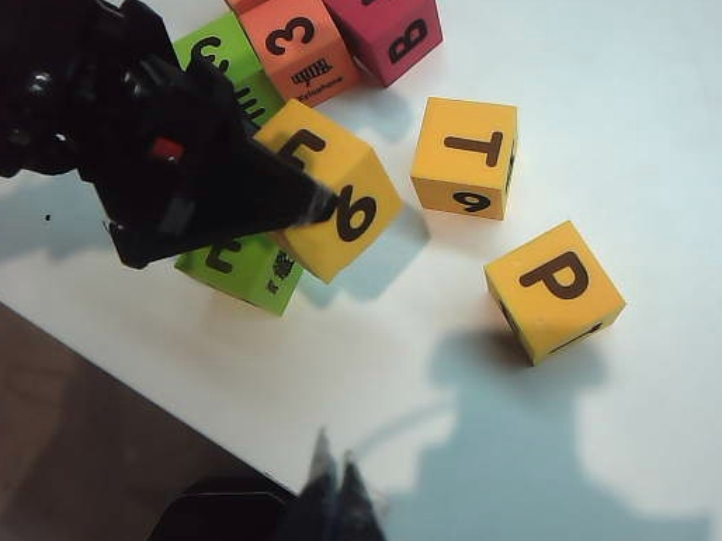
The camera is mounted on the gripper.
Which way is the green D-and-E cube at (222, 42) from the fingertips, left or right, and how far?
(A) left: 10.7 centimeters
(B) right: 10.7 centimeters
(A) left: 10.7 centimeters
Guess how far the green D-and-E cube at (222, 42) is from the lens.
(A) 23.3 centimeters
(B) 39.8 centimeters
(B) 39.8 centimeters
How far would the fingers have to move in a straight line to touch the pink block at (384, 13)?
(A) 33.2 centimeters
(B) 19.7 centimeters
(A) 33.2 centimeters
